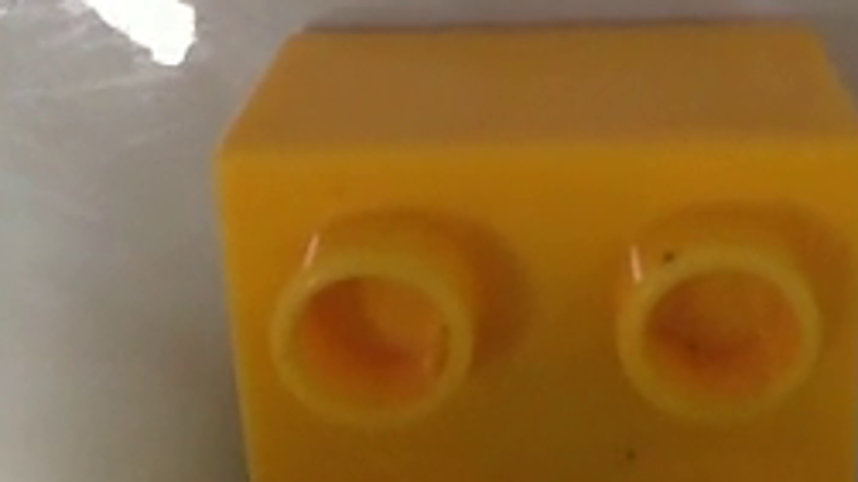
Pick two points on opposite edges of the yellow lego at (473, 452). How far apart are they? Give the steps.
Real size ≈ 3.1 cm
Opposite edges: (251, 452), (856, 452)
Apparent size = 856 − 251 = 605 px
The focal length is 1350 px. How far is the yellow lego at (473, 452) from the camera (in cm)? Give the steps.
Depth = focal length × real size / apparent size = 1350 × 3.1 / 605 = 6.9 cm
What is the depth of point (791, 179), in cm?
6.5
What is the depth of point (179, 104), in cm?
8.4
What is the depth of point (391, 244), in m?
0.064
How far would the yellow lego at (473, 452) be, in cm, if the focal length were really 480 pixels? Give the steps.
Depth = focal length × real size / apparent size = 480 × 3.1 / 605 = 2.5 cm
